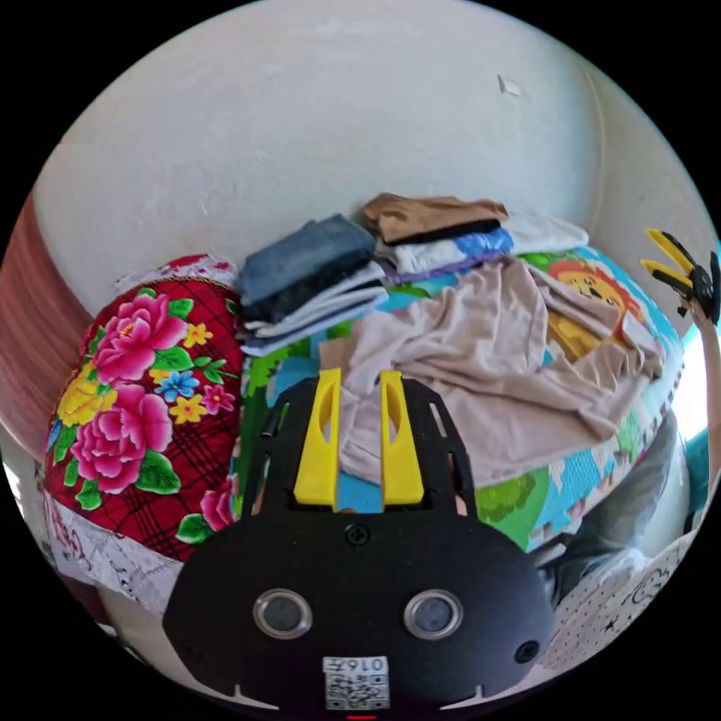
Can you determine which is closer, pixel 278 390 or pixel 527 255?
pixel 278 390

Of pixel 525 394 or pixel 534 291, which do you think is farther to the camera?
pixel 534 291

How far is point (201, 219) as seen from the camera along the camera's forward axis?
0.52 metres

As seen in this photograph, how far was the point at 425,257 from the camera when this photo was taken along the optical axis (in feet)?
1.71

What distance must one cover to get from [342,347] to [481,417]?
0.31m

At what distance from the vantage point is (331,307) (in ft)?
1.66

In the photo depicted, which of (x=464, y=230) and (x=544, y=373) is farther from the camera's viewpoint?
(x=464, y=230)

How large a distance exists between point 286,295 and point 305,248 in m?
0.15

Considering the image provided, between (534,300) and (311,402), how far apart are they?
603mm

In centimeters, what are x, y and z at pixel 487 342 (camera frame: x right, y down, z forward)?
(26.5, -5.1, 39.9)

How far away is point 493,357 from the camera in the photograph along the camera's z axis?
37.2cm

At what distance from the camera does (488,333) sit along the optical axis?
418mm

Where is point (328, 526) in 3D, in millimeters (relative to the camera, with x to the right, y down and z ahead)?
(-9, 43, 47)

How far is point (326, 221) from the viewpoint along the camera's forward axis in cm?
58.1

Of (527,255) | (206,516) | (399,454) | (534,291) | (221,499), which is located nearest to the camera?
(399,454)

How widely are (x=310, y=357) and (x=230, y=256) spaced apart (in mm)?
592

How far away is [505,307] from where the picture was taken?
1.481ft

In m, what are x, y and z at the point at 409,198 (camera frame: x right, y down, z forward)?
(0.174, -0.610, 0.617)

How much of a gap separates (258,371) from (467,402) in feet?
1.59

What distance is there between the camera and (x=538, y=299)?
0.42 metres

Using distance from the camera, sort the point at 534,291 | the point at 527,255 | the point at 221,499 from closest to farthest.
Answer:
the point at 221,499
the point at 534,291
the point at 527,255

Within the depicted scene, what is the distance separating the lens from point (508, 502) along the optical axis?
9.50 inches

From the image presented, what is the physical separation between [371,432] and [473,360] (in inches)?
9.27
